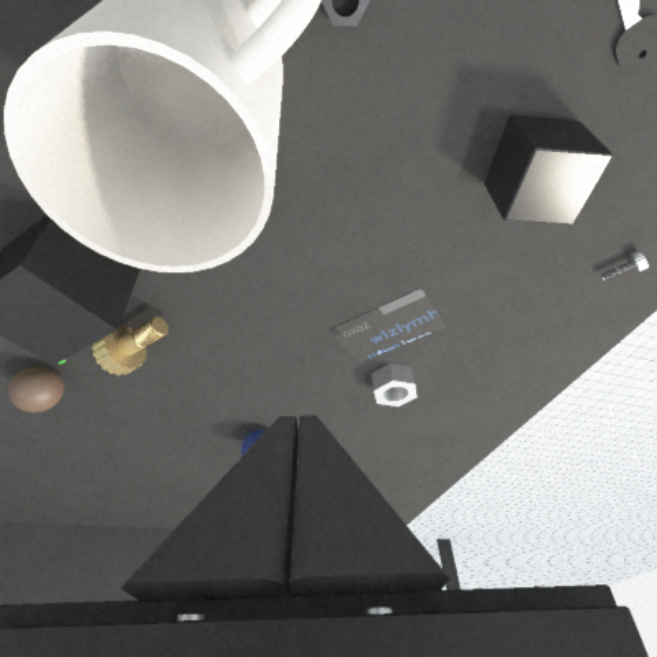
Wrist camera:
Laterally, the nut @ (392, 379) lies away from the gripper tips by 0.07 metres to the right.
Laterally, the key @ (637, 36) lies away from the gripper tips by 0.17 metres to the right.
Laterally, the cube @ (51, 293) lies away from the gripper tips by 0.15 metres to the left.
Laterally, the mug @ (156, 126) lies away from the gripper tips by 0.08 metres to the left.
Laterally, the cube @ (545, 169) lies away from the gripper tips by 0.12 metres to the right.
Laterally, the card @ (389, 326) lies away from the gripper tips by 0.06 metres to the right.
